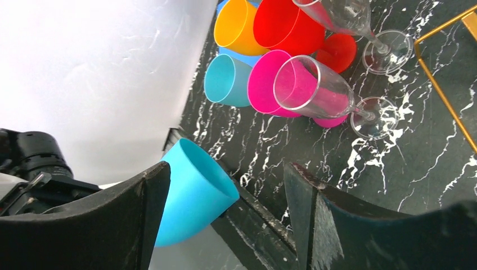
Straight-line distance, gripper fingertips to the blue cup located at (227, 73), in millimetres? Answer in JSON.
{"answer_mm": 327}
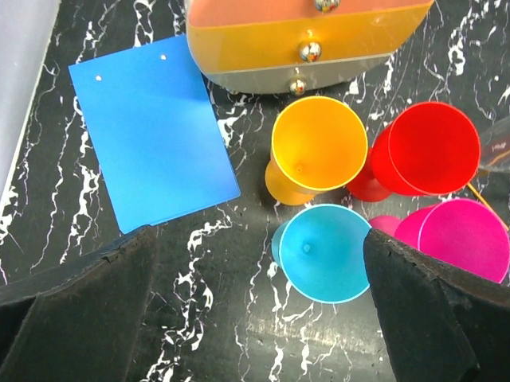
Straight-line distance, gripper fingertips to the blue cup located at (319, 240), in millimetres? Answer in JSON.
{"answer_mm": 240}
